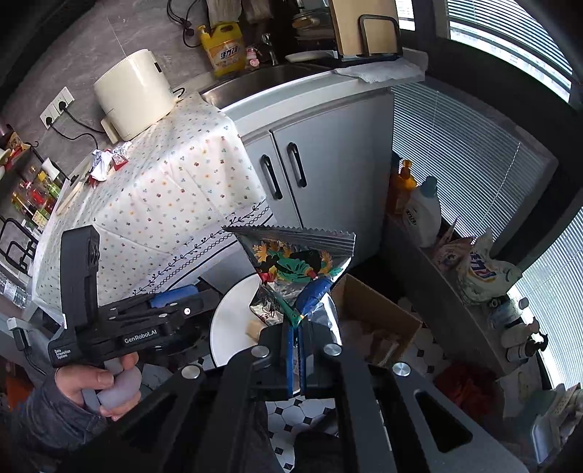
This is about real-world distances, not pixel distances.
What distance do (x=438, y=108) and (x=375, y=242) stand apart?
0.632 meters

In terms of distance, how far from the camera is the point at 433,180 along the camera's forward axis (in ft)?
1.780

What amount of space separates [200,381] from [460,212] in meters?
0.787

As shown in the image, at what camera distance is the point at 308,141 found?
435 mm

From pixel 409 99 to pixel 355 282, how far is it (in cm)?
60.7

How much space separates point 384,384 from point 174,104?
2.588 ft

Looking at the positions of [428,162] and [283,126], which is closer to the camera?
[283,126]

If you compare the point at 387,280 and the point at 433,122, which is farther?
the point at 387,280

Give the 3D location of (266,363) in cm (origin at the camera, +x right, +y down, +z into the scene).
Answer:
(-0.9, 4.2, 7.4)

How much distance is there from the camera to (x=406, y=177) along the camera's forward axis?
2.132 ft

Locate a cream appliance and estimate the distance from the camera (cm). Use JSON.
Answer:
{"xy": [134, 90], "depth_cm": 38.6}

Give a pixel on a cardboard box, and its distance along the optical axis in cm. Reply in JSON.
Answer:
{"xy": [375, 316], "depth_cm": 69.4}

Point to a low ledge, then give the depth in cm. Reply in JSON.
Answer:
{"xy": [452, 291], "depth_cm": 60.4}

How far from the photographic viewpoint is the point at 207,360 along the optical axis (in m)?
1.047

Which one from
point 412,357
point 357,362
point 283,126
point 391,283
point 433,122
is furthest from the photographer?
point 391,283

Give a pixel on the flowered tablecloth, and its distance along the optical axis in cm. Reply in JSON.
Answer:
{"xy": [164, 189], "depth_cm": 34.2}

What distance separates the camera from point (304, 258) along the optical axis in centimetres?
11.7

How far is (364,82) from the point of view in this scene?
350 millimetres

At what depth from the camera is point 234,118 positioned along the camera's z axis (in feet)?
1.105

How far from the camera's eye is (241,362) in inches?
2.78

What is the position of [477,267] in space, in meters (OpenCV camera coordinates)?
(0.529, 0.052, 0.474)
